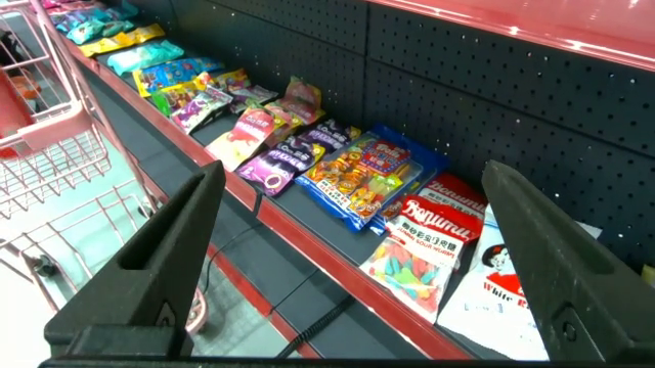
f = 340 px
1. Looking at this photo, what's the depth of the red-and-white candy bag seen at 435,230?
around 51.4 cm
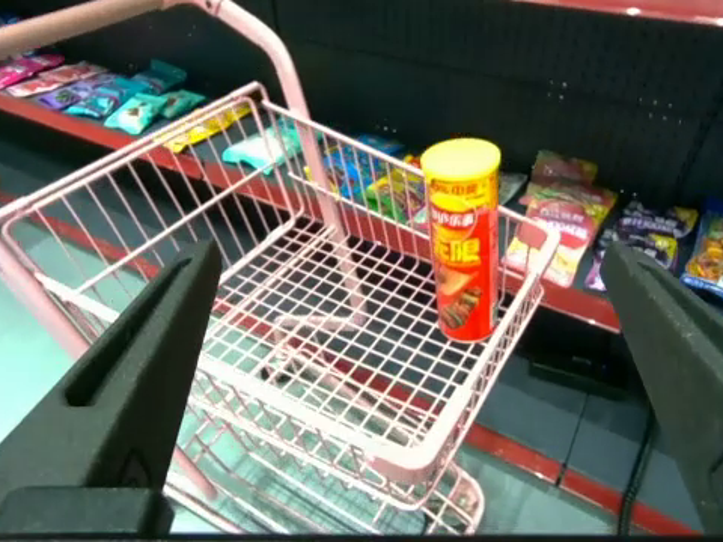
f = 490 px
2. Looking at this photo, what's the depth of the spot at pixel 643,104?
around 79.1 cm
